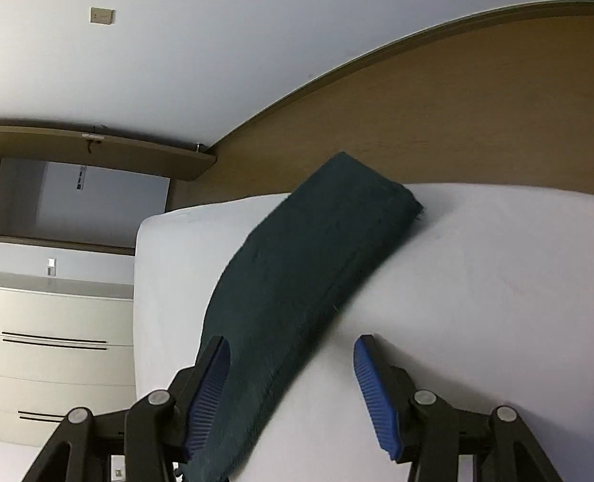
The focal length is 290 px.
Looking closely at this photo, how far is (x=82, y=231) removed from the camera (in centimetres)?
292.7

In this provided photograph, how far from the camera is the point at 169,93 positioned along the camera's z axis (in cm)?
139.6

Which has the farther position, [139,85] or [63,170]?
[63,170]

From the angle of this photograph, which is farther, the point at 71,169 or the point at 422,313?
the point at 71,169

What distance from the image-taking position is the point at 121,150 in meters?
1.998

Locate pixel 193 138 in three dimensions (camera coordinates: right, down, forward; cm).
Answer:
(-79.7, -80.0, 206.9)

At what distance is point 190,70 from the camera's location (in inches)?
47.22

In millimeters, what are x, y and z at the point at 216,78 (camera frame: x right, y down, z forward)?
(-405, -833, 1281)

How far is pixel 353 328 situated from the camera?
0.135m

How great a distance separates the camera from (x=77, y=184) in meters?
2.900

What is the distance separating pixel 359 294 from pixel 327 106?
1321 millimetres

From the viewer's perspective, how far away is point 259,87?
1.371 metres

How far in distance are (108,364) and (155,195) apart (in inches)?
87.98

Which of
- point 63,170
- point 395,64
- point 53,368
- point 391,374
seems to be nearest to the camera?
point 391,374

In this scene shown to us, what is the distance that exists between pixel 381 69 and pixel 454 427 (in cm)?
126.0

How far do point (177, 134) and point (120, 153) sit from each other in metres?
0.575

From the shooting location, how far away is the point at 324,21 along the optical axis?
33.63 inches

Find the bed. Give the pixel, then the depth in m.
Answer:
(504,292), 0.081 m
